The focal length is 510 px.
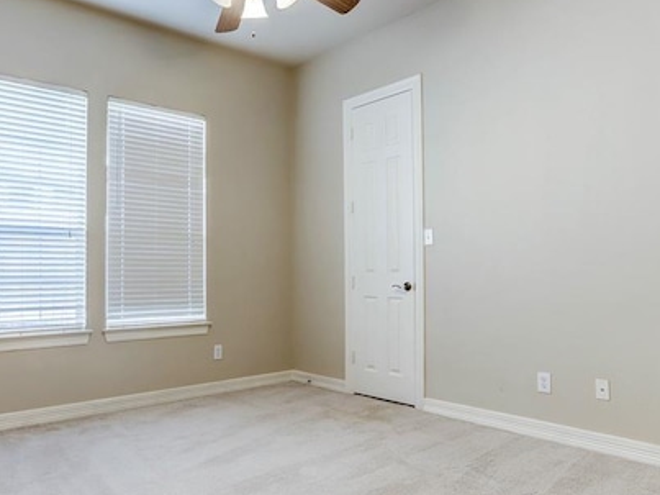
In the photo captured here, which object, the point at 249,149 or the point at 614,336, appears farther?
the point at 249,149

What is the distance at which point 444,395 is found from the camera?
3848mm

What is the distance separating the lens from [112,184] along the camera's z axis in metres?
3.80

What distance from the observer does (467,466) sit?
2.79 meters

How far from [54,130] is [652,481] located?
4.15m

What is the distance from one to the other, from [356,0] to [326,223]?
2207mm

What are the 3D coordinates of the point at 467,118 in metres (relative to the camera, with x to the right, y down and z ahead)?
(0.94, -0.89, 3.88)

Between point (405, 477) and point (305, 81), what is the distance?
12.3ft

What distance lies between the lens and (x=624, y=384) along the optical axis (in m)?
3.12

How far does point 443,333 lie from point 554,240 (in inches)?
38.8

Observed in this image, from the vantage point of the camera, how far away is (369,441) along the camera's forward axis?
3144mm

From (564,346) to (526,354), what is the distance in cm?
24

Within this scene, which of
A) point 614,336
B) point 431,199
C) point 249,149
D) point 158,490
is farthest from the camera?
point 249,149

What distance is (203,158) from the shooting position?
14.5 ft

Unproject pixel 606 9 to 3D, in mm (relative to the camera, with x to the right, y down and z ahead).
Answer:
(1552, -1351, 3326)

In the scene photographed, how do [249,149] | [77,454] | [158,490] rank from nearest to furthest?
[158,490] < [77,454] < [249,149]

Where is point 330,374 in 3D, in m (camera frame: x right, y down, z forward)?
(-0.01, 1.17, 4.68)

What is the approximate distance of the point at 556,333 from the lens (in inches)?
134

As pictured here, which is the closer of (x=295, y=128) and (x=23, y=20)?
(x=23, y=20)

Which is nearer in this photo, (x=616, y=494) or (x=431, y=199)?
(x=616, y=494)

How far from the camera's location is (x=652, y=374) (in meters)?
3.04

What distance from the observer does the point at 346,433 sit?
3.30 meters

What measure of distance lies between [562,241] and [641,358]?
780mm
